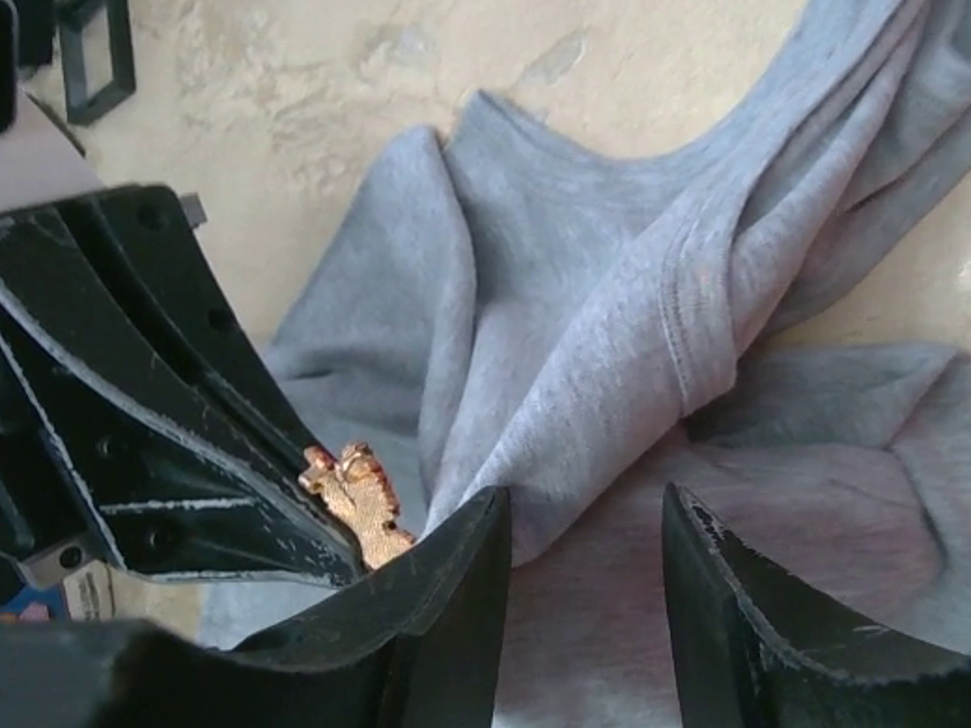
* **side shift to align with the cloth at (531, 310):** 0.02 metres left
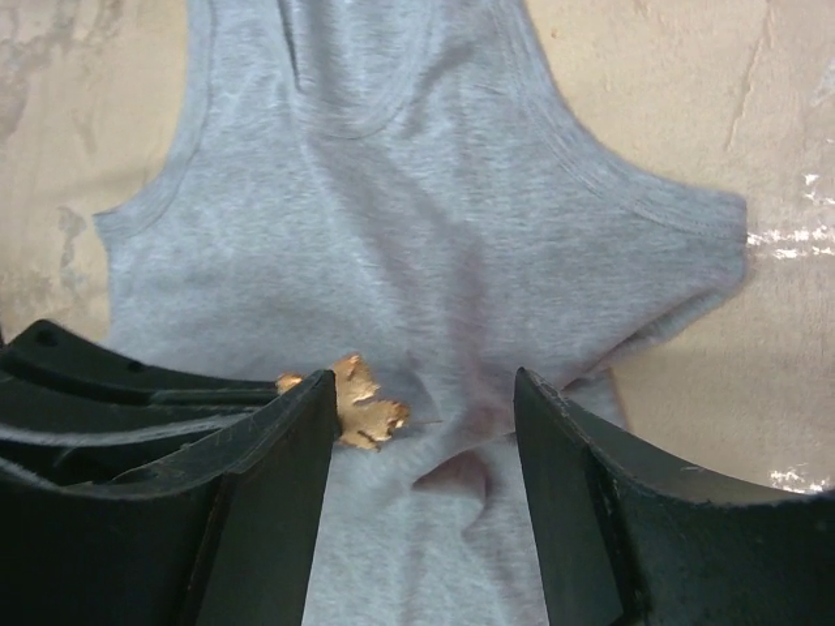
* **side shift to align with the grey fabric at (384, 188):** 0.02 metres left
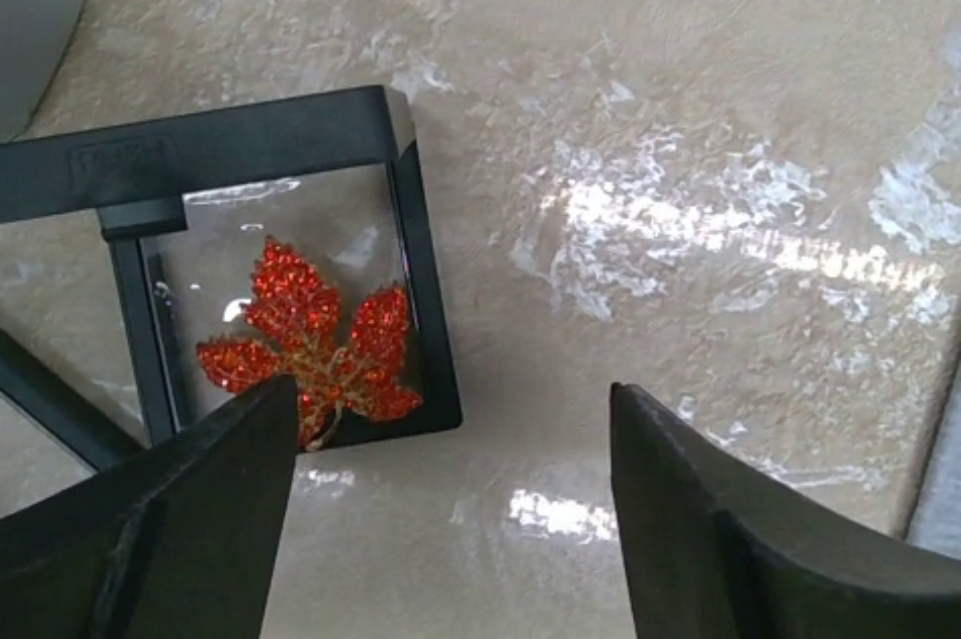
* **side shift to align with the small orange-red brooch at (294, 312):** 0.03 metres left
